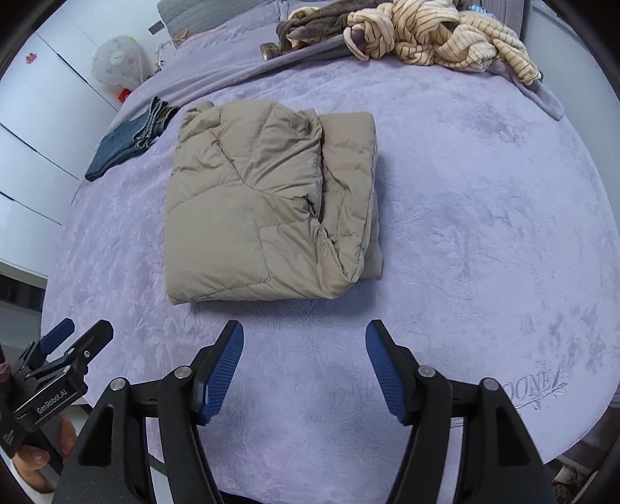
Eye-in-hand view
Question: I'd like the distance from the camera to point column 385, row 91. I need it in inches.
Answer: It's 14.6 inches away.

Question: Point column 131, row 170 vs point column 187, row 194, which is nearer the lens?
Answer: It looks like point column 187, row 194 is nearer.

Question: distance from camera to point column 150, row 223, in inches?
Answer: Somewhere near 16.1 inches.

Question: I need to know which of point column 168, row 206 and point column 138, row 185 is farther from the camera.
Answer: Point column 138, row 185 lies farther out.

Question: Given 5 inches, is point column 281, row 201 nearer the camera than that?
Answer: No

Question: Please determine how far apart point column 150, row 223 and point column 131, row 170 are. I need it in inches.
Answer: The distance is about 10.1 inches.

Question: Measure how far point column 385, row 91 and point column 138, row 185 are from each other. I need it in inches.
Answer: The distance is about 23.6 inches.

